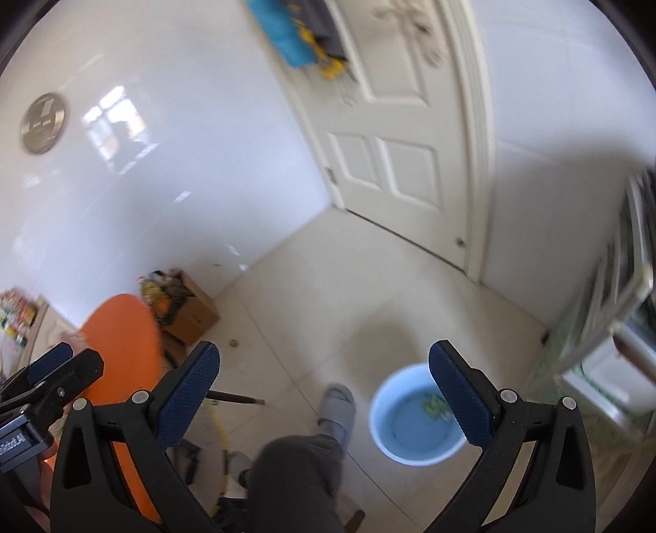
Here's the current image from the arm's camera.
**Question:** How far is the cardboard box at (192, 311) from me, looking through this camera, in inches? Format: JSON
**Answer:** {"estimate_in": 45.6}

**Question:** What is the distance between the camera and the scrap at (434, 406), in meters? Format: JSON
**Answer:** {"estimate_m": 0.667}

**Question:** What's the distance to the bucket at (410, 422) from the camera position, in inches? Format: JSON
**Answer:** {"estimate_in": 26.2}

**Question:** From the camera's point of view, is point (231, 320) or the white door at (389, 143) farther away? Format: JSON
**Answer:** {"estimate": "point (231, 320)"}

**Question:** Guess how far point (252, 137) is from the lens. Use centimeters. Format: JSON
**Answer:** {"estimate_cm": 114.2}

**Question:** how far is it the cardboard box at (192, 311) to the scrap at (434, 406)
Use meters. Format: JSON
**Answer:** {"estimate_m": 1.149}

